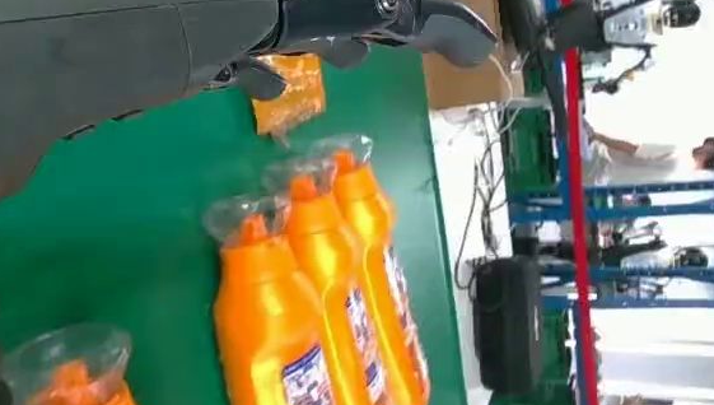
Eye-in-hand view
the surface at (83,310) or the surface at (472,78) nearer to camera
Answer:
The surface at (83,310) is closer.
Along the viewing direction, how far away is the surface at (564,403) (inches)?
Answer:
Somewhere near 118.5 inches.
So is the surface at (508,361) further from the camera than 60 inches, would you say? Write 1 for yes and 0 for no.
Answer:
0
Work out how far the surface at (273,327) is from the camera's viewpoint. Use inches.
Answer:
The camera is 13.4 inches from the surface at (273,327).
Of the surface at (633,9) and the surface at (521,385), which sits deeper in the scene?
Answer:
the surface at (633,9)
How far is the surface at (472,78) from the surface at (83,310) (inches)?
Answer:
approx 26.2 inches
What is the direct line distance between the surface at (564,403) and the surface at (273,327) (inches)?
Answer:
Estimated: 122.2 inches.
